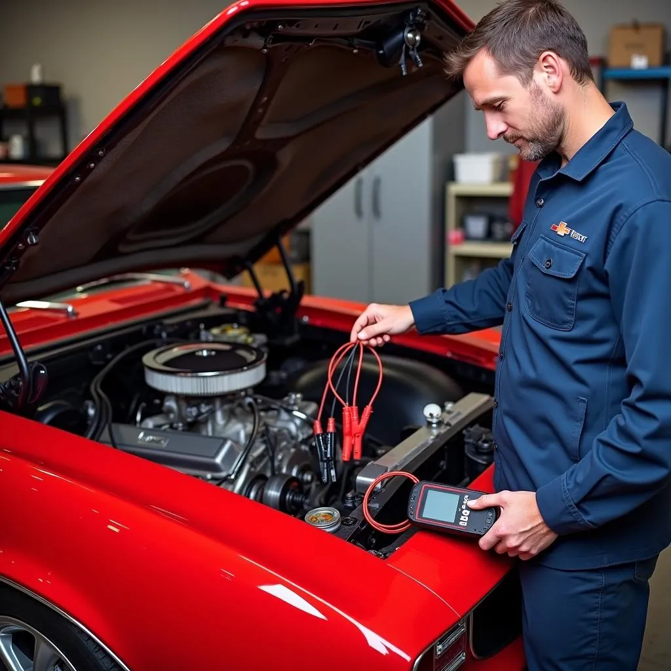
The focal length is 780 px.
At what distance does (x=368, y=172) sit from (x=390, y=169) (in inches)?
6.4

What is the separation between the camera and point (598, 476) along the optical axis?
113 centimetres

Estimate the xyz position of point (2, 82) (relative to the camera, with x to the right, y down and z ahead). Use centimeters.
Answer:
(-356, -271, 834)

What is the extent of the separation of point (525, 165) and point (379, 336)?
353 centimetres

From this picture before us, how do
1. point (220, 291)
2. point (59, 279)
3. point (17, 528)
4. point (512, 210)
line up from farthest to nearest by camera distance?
1. point (512, 210)
2. point (220, 291)
3. point (59, 279)
4. point (17, 528)

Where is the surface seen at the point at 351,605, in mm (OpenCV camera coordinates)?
(24, 401, 1154)

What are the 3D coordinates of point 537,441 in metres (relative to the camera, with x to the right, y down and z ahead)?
(0.34, 0.18, 1.29)

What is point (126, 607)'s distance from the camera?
4.32 feet

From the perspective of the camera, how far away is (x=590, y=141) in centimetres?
123

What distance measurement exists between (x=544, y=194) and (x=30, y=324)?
4.86 feet

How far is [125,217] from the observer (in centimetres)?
195

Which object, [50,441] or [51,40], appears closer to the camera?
[50,441]

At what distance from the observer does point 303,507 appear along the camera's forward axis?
1.67 metres

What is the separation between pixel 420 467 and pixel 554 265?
554 mm

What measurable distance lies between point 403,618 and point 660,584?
171 centimetres

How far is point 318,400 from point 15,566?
0.87 m

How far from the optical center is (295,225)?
8.34ft

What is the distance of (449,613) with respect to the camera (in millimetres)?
1190

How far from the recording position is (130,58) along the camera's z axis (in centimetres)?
742

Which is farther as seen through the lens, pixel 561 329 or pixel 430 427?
pixel 430 427

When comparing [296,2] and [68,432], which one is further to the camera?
[68,432]

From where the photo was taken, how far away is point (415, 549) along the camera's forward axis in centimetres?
132

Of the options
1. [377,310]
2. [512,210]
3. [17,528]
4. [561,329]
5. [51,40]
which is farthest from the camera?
[51,40]
